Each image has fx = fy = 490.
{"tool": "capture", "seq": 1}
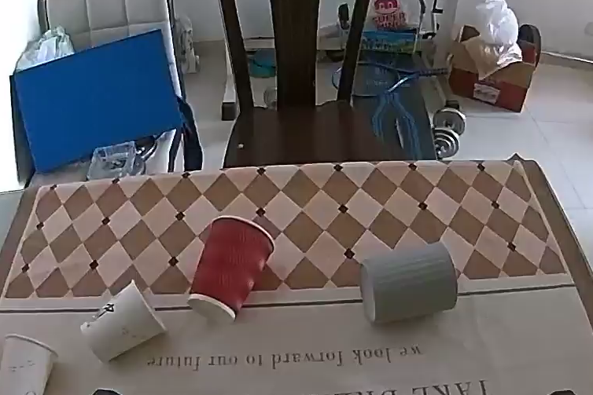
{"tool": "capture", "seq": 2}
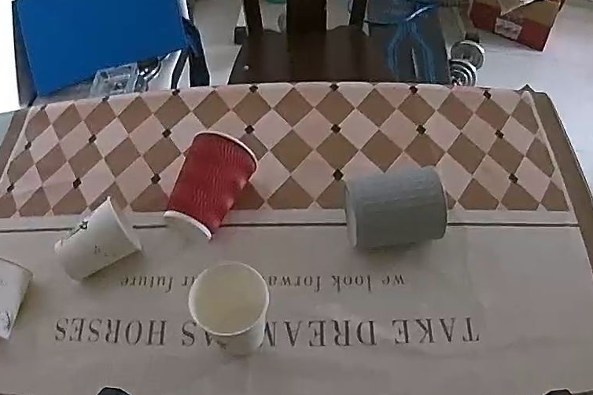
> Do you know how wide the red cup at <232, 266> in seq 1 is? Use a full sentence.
Side to side, the width of the red cup at <232, 266> in seq 1 is about 7.8 centimeters.
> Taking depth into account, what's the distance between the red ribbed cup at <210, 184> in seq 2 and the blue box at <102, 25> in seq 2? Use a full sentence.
The Euclidean distance from the red ribbed cup at <210, 184> in seq 2 to the blue box at <102, 25> in seq 2 measures 88.3 centimeters.
